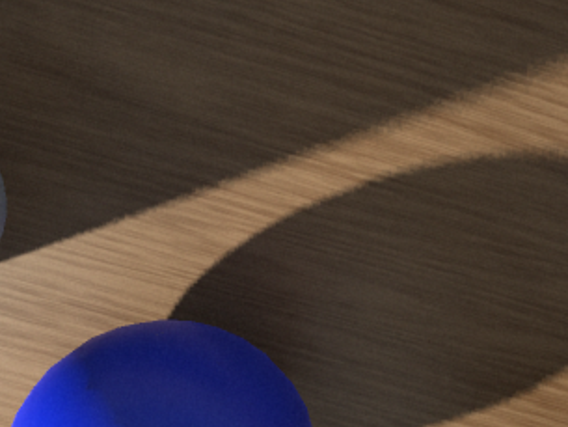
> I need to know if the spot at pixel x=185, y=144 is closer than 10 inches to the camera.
yes
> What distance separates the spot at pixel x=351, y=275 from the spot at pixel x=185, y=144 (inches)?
1.9
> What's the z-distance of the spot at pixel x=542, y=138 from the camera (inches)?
6.6
